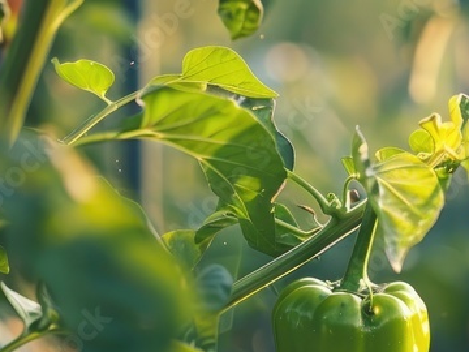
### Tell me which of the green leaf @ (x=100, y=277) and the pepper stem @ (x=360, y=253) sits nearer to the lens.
green leaf

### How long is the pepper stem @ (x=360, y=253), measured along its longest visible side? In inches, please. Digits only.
1.7

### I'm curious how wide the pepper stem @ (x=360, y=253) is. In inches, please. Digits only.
0.4

